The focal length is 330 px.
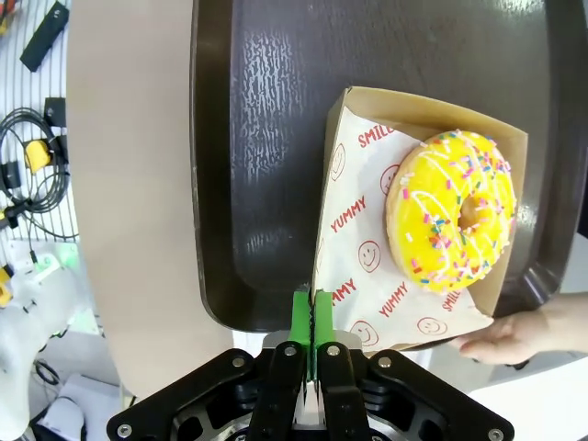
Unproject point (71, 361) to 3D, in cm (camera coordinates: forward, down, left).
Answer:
(163.6, 83.5, 139.2)

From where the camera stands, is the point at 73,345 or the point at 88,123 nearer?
the point at 88,123

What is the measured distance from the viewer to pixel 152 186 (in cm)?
43.6

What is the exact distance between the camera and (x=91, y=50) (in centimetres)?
36.8

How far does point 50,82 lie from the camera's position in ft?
1.65

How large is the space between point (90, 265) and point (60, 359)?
182.2cm

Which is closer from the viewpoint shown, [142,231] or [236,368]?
[236,368]

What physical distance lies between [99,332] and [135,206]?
1.424 feet

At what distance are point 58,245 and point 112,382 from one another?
4.934ft

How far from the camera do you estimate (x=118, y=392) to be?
5.241ft

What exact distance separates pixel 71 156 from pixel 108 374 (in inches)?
68.81

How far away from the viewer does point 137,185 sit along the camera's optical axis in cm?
43.5

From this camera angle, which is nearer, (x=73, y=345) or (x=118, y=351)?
(x=118, y=351)

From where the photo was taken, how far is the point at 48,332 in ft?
1.67

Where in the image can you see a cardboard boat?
[424, 105]

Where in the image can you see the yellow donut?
(457,210)

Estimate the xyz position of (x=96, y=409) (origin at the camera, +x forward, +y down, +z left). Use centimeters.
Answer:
(144.2, 102.0, 111.3)

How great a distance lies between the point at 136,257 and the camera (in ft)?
1.55

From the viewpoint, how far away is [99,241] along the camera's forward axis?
0.46m
